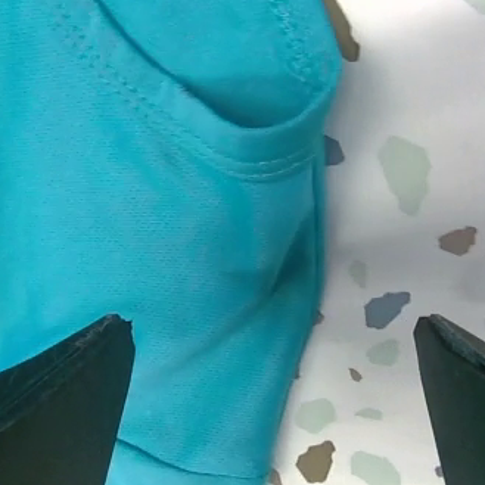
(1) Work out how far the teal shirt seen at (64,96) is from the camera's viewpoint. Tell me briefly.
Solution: Looks like 16.7 cm.
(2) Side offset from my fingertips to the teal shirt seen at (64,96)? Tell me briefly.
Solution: Maybe 6.0 cm to the left.
